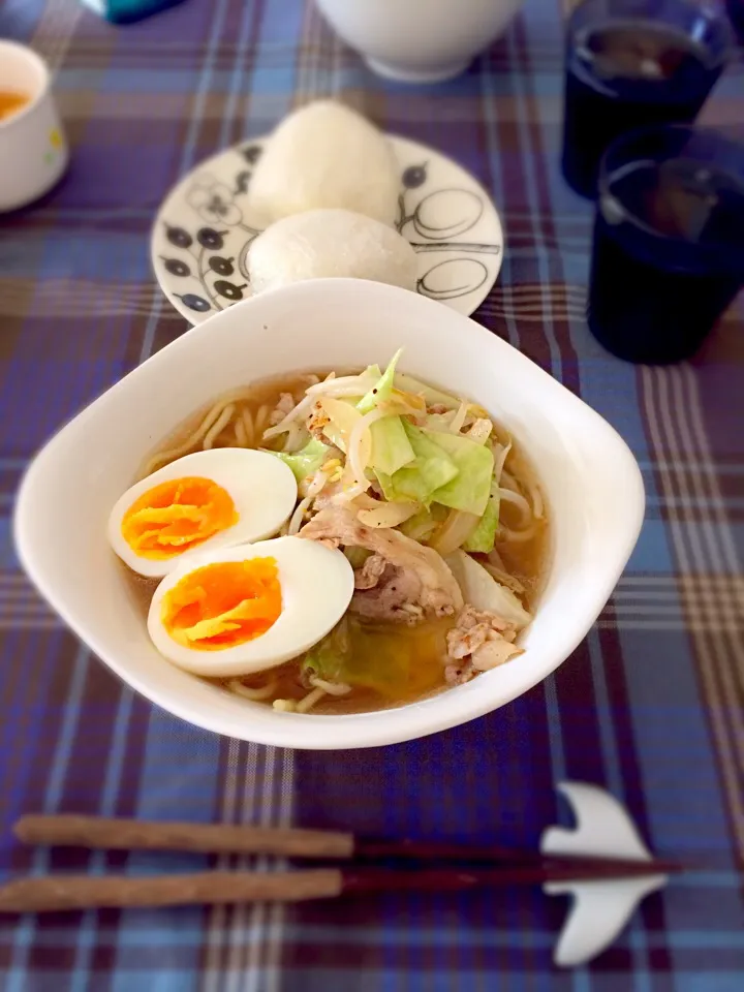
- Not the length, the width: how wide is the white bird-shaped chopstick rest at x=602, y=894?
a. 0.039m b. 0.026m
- a
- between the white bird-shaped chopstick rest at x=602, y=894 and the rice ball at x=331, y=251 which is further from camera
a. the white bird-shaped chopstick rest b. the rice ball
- b
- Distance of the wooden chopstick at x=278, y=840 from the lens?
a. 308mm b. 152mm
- a
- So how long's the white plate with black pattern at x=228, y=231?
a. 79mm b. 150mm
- b
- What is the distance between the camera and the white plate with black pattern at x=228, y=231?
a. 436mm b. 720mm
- a
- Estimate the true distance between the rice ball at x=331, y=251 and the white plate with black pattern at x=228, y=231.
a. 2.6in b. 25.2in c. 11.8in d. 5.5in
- a
